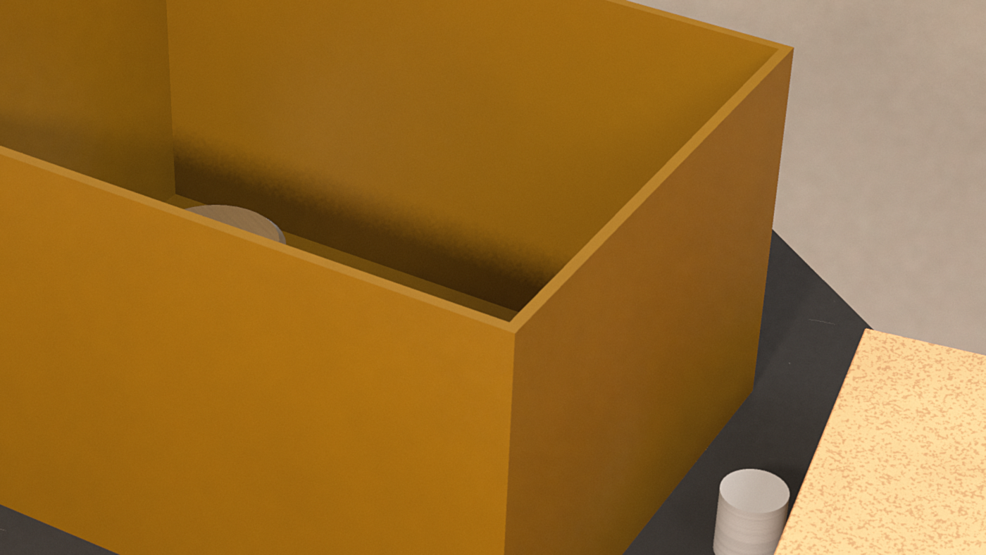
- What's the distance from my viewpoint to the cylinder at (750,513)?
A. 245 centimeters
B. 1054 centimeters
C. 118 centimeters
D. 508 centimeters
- C
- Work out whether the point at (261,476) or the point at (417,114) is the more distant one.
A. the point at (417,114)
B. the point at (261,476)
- A
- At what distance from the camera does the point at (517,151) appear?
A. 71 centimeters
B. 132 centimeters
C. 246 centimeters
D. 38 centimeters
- B
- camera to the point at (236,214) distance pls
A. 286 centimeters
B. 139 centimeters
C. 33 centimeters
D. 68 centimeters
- B
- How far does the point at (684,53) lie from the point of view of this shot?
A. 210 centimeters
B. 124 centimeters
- B
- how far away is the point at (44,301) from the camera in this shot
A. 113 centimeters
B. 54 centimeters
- A
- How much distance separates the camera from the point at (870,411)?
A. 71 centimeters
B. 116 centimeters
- B
